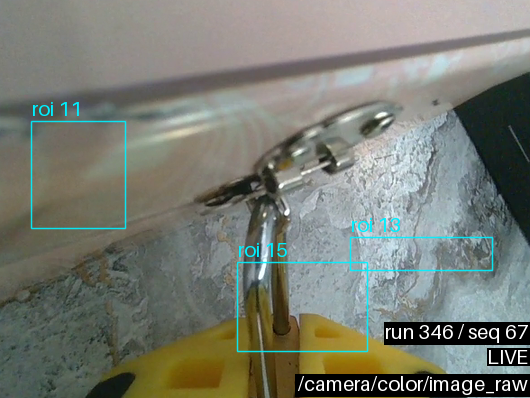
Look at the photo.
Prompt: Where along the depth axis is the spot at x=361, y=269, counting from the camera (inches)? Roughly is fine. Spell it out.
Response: five inches

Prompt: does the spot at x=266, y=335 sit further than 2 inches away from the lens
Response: yes

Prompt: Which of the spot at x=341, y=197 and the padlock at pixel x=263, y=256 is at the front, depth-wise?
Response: the padlock at pixel x=263, y=256

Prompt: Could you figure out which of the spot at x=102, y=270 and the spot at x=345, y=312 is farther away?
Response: the spot at x=345, y=312

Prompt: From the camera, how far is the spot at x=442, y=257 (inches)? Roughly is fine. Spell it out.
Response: seven inches

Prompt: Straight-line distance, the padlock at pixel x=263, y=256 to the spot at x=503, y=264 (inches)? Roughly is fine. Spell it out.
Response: seven inches

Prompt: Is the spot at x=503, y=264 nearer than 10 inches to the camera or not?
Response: yes

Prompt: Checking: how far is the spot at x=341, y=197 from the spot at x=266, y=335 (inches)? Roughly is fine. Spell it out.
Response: four inches

